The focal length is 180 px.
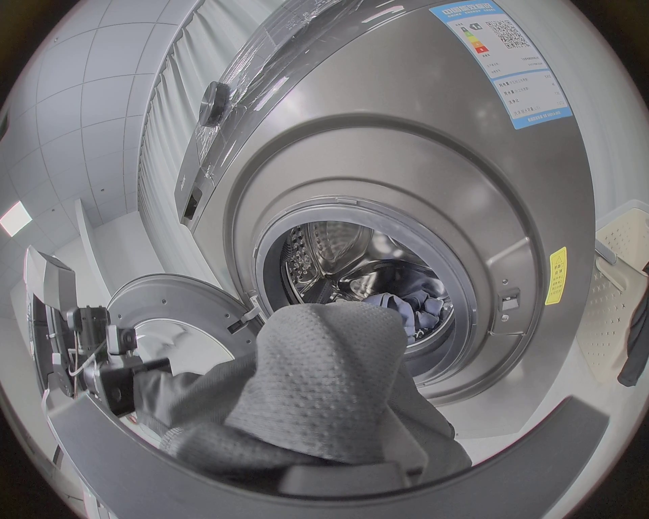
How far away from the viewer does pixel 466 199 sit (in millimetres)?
105

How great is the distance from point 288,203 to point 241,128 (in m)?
0.10

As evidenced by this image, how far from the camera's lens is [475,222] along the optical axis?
108 mm

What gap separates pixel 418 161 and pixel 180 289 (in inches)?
15.45

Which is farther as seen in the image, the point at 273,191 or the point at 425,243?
the point at 273,191

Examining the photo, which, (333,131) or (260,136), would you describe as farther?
(260,136)

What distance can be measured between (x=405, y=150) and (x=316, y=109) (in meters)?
0.08

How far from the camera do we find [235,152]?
0.572 ft

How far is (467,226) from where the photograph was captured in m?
0.11

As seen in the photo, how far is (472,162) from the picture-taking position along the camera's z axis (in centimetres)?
8.9

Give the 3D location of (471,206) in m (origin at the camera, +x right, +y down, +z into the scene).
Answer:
(0.110, -0.039, 0.105)

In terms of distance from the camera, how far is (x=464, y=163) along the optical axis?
0.305 feet

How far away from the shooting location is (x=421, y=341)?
27.1 cm

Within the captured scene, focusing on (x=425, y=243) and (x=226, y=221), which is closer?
(x=425, y=243)

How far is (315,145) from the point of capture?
5.56 inches

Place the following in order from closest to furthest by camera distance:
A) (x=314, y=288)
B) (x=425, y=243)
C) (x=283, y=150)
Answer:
(x=425, y=243)
(x=283, y=150)
(x=314, y=288)

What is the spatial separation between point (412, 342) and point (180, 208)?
560mm

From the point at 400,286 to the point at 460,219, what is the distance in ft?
1.50

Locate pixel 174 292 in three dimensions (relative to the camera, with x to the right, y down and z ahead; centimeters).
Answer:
(-28.0, 6.2, 26.0)

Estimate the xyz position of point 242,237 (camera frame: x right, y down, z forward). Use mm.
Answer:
(-131, -36, 261)

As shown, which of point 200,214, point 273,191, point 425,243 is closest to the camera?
point 425,243

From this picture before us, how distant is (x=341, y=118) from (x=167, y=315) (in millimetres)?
406

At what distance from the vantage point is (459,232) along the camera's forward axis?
0.12m
